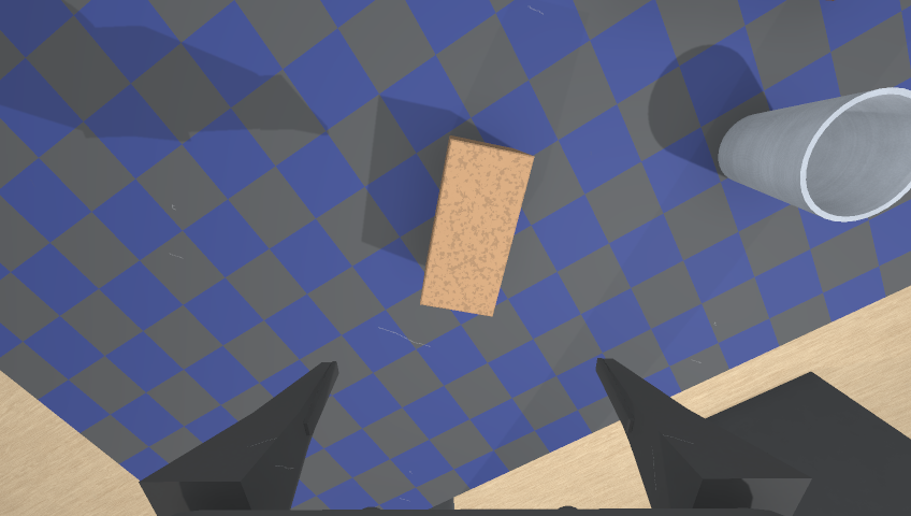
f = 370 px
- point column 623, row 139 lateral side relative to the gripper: Right.
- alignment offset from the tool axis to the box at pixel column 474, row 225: Right by 0.6 centimeters; up by 1.0 centimeters.
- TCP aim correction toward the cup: Right by 23.5 centimeters; up by 4.1 centimeters.
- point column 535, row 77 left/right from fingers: Right by 4.8 centimeters.
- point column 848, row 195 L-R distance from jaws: Right by 22.8 centimeters.
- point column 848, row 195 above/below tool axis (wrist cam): Up by 2.4 centimeters.
